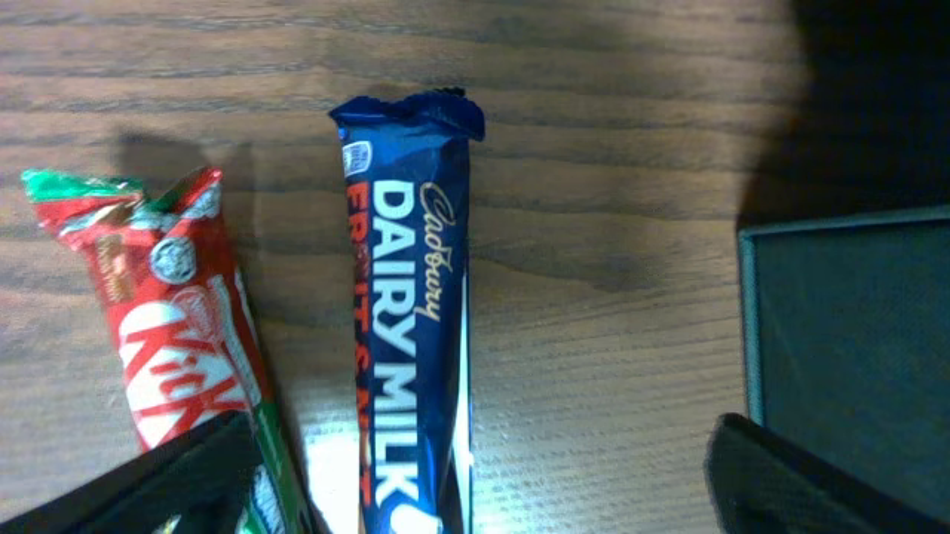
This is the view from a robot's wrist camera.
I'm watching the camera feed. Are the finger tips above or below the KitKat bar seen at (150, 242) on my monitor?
below
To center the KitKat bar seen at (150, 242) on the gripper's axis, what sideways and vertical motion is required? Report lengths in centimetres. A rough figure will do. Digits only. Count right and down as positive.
-7, -3
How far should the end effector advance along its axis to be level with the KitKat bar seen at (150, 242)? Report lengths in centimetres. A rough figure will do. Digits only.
2
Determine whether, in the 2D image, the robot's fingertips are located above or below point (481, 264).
below
